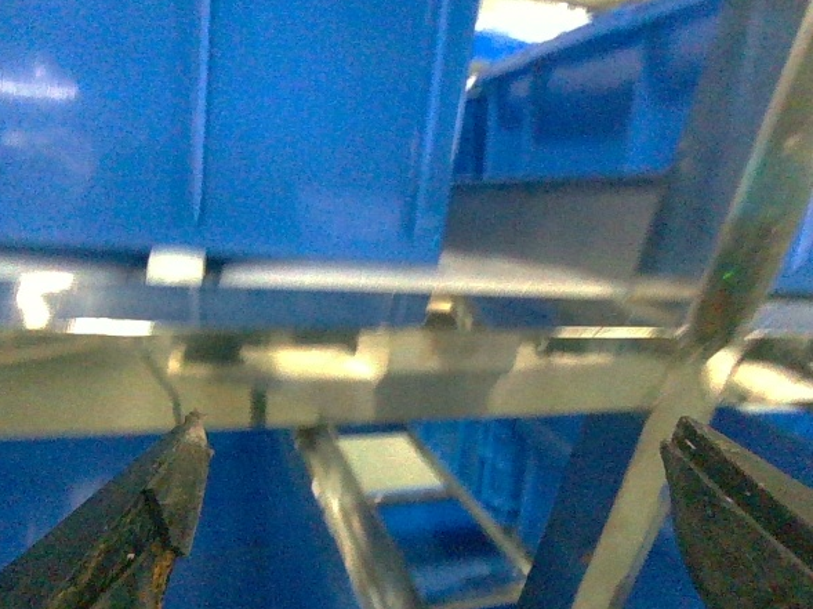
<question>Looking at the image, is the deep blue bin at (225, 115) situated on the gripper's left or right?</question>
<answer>I'd say left.</answer>
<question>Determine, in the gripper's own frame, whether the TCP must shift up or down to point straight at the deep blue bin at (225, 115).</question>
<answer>The gripper should go up.</answer>
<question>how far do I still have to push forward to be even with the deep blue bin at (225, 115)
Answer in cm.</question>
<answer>About 15.7 centimeters.</answer>
